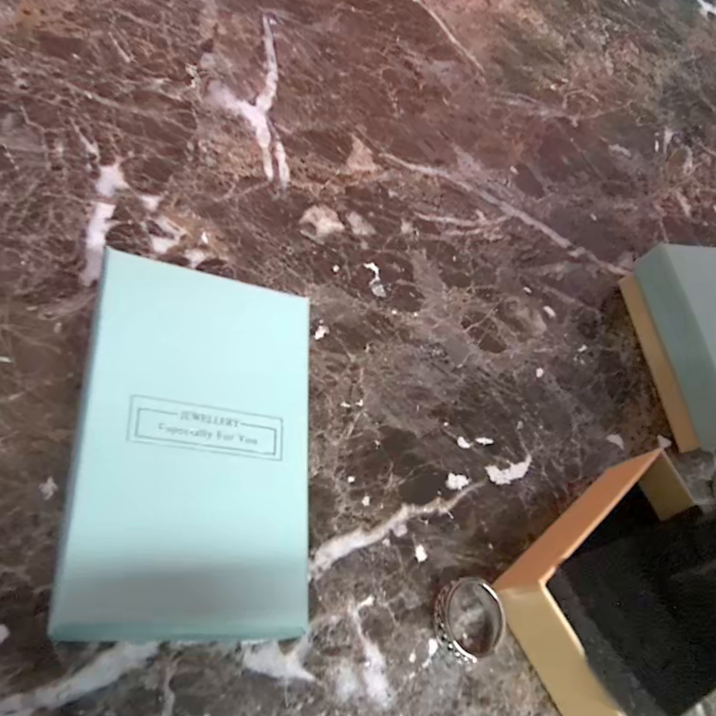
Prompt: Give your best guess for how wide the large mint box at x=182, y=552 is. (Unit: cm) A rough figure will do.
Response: I'd put it at 5 cm.

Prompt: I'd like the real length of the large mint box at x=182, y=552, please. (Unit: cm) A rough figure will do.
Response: That's around 8 cm.

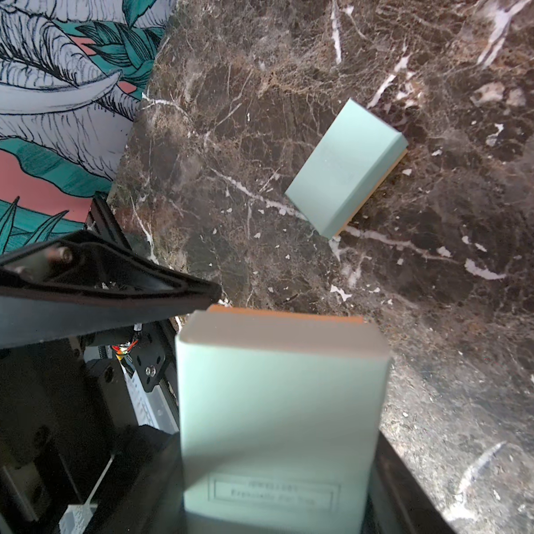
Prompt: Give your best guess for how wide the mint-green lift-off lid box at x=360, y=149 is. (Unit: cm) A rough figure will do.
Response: I'd put it at 5 cm.

